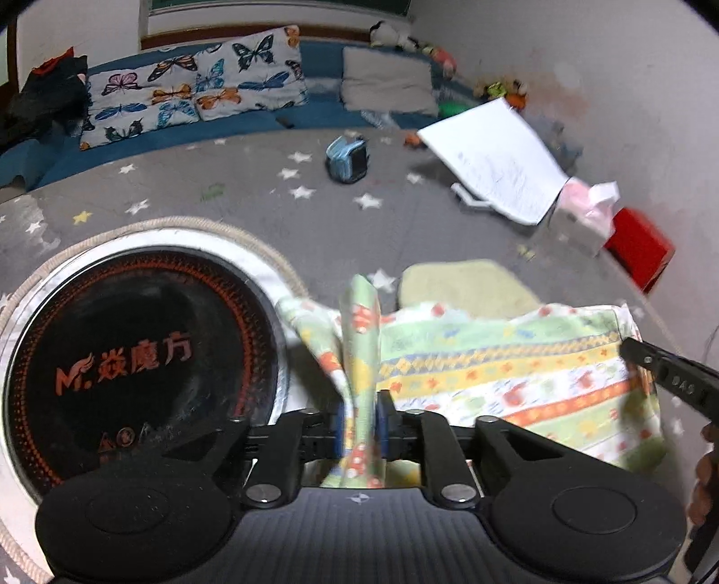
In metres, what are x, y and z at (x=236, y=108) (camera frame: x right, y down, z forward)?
(-0.603, -0.995, 1.301)

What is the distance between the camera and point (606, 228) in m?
0.36

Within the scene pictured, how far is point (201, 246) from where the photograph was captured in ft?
0.85

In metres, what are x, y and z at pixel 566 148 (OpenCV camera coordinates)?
(1.026, -0.839, 1.289)

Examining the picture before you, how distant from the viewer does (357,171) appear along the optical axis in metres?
0.36

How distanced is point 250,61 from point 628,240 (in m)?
1.92

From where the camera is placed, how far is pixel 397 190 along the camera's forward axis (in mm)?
372

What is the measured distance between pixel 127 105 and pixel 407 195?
1.56m

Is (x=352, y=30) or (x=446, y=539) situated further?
(x=352, y=30)

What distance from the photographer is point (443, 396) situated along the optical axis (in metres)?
0.19

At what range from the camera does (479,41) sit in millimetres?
1571

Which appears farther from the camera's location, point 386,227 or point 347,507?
point 386,227

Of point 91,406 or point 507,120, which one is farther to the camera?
point 507,120

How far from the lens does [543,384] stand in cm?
20.7

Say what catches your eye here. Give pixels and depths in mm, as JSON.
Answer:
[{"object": "round black hotplate", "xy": [135, 355], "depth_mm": 187}, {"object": "beige cloth", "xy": [463, 285], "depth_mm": 259}, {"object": "grey star-print worktop", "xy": [225, 197], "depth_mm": 306}]

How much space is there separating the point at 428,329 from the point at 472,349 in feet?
0.11

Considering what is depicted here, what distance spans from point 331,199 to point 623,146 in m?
1.69

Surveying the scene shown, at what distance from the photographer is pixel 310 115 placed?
141.7 centimetres
